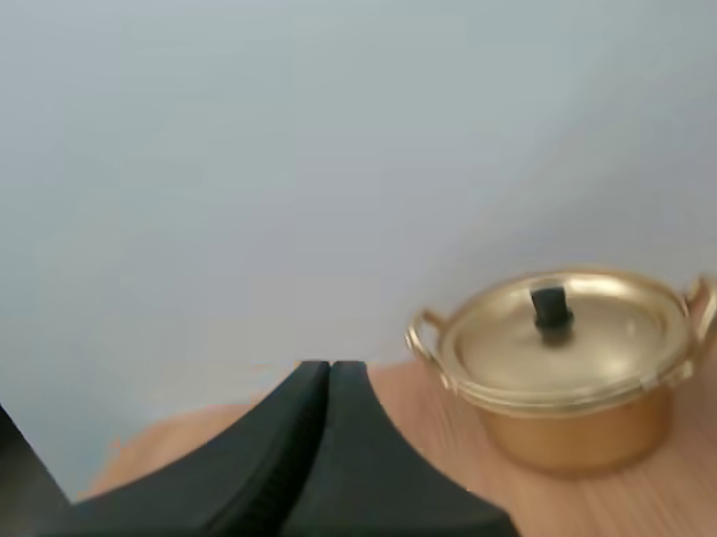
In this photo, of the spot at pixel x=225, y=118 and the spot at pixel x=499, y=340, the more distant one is the spot at pixel x=225, y=118.
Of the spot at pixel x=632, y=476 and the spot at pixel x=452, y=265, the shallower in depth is the spot at pixel x=632, y=476.
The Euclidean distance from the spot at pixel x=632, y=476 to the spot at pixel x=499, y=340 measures 11.7 centimeters.
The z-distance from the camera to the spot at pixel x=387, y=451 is 7.7 centimeters.
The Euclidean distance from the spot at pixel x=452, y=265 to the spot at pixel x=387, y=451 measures 42.8 centimeters.
